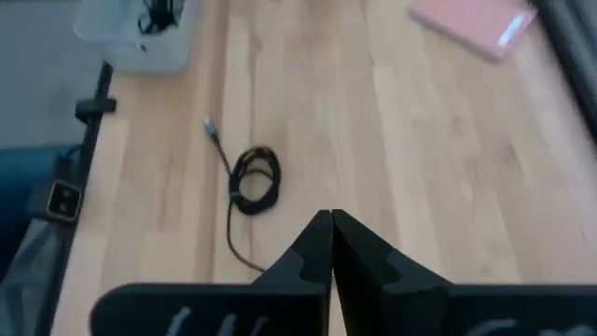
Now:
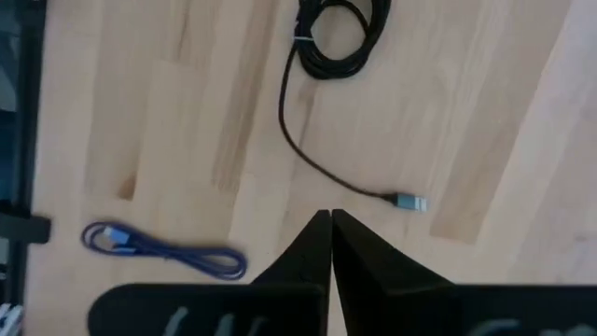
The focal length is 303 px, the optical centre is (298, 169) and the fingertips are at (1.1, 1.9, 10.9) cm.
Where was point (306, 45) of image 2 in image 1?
[239, 197]
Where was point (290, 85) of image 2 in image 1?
[233, 225]
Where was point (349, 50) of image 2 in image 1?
[264, 192]
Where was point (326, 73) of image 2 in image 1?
[256, 208]
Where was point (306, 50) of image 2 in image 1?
[240, 200]
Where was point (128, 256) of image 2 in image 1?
out of view
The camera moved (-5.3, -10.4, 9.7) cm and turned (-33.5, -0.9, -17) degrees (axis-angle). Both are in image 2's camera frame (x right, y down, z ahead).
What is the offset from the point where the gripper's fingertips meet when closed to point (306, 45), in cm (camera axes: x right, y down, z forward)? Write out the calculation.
Same point in image 1: (239, 197)
Lens distortion: small
With the camera's turn undone = (239, 197) rotated by (33.5, 0.9, 17) degrees = (259, -13)
Disparity in y = -13 - 45 = -58 px
Pixels from centre = -13 - 169 = -182 px
Depth = (focal length * move down - pixels from centre * move ahead) / disparity = (303 * (-10.4) - (-182) * 9.7) / (-58) = (-3151.2 - (-1765.4)) / (-58) = -1385.8 / (-58) = 23.9 cm
Right of the camera = (x - centre x) * depth / focal length = (306 - 298) * 23.9 / 303 = 0.6 cm
Down from the camera = (y - centre y) * depth / focal length = (45 - 169) * 23.9 / 303 = -9.8 cm
Offset = (right, down, depth) - fingertips = (0.6, -9.8, 23.9) - (1.1, 1.9, 10.9) = (-0.5, -11.7, 13.0) cm
Would closing now pinch that exact spot? no
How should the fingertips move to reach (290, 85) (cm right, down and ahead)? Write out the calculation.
Same point in image 1: (233, 225)
Lens distortion: small
With the camera's turn undone = (233, 225) rotated by (33.5, 0.9, 17) degrees = (246, 19)
Disparity in y = 19 - 85 = -66 px
Pixels from centre = 19 - 169 = -150 px
Depth = (focal length * move down - pixels from centre * move ahead) / disparity = (303 * (-10.4) - (-150) * 9.7) / (-66) = (-3151.2 - (-1455)) / (-66) = -1696.2 / (-66) = 25.7 cm
Right of the camera = (x - centre x) * depth / focal length = (290 - 298) * 25.7 / 303 = -0.7 cm
Down from the camera = (y - centre y) * depth / focal length = (85 - 169) * 25.7 / 303 = -7.1 cm
Offset = (right, down, depth) - fingertips = (-0.7, -7.1, 25.7) - (1.1, 1.9, 10.9) = (-1.8, -9.0, 14.8) cm
Would closing now pinch that exact spot? no
